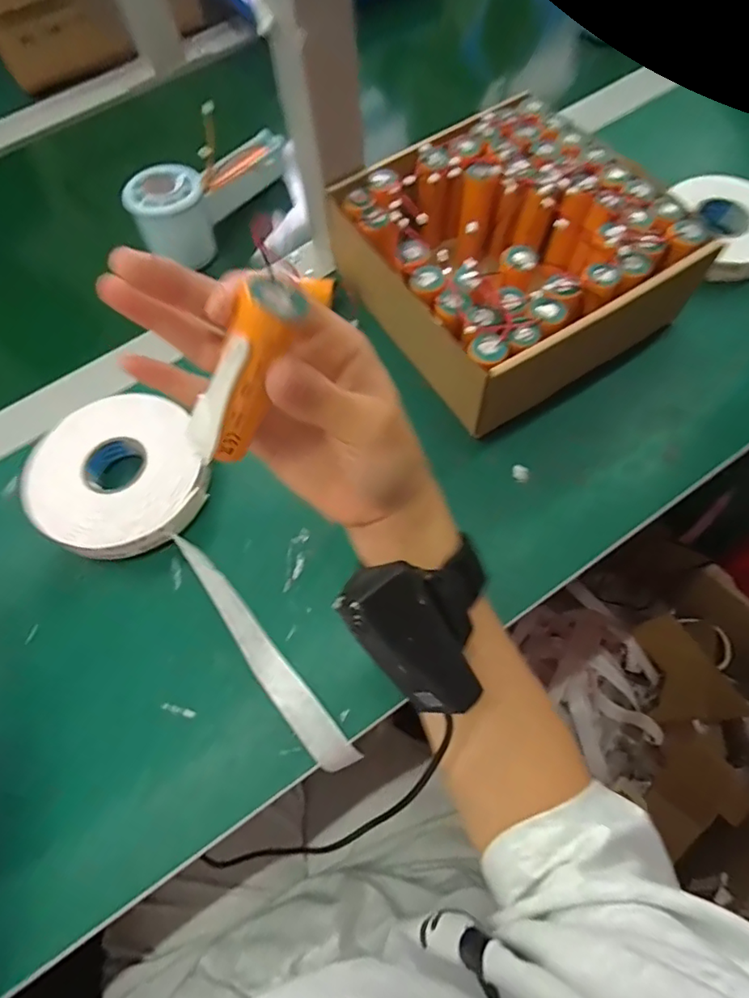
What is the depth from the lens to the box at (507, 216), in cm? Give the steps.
Edges: (388, 337), (652, 177)
Real size across the view ~ 21.9 cm
Size in the image = sqrt((652 - 388)**2 + (337 - 177)**2) = 309 px
Focal length ~ 540 px
Distance = focal length * real size / size in the image = 540 * 21.9 / 309 = 38.3 cm
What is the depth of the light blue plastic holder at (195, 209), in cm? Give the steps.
Edges: (120, 197), (284, 143)
Real size across the view ~ 14.4 cm
Size in the image = sqrt((284 - 120)**2 + (197 - 143)**2) = 173 px
Distance = focal length * real size / size in the image = 540 * 14.4 / 173 = 44.9 cm
